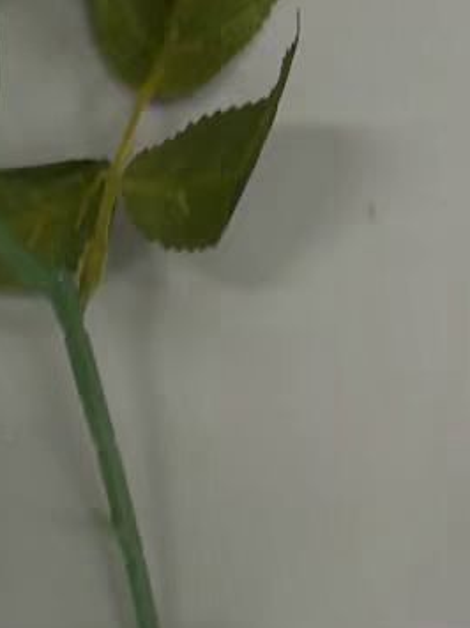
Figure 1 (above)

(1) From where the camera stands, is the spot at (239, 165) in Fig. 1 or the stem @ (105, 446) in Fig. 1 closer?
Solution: the spot at (239, 165) in Fig. 1
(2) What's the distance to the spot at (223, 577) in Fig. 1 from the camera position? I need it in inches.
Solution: 7.2 inches
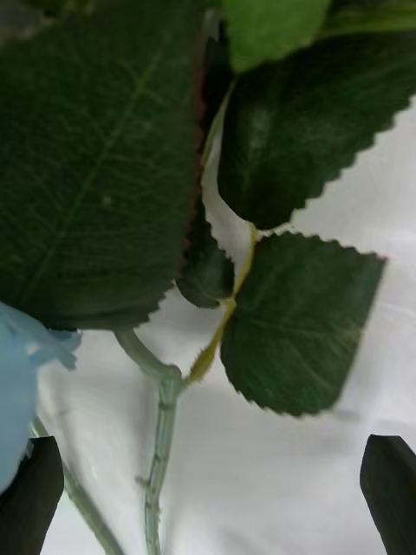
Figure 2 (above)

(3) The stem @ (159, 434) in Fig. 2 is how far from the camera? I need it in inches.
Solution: 5.2 inches
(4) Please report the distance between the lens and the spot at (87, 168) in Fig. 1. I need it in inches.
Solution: 6.4 inches
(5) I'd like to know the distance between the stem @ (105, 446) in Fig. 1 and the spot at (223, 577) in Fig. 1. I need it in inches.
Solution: 1.9 inches
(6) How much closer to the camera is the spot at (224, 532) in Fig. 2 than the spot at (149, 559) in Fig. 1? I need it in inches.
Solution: 1.1 inches
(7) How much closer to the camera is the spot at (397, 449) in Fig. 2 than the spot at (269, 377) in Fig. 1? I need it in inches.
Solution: 3.5 inches
